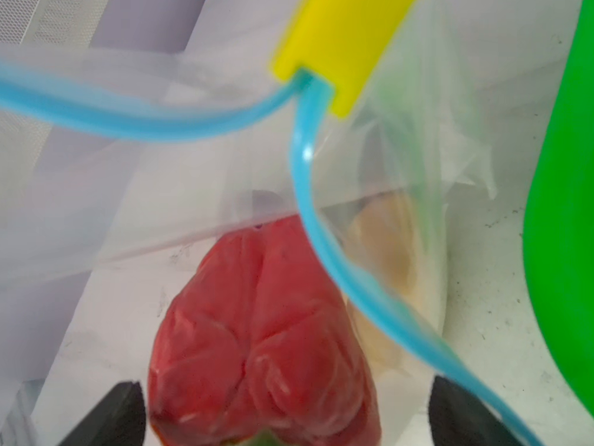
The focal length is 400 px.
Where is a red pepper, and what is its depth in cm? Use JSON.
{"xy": [262, 350], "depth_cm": 9.8}
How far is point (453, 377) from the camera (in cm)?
16.9
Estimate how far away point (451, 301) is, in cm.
22.9
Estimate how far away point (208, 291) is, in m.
0.113
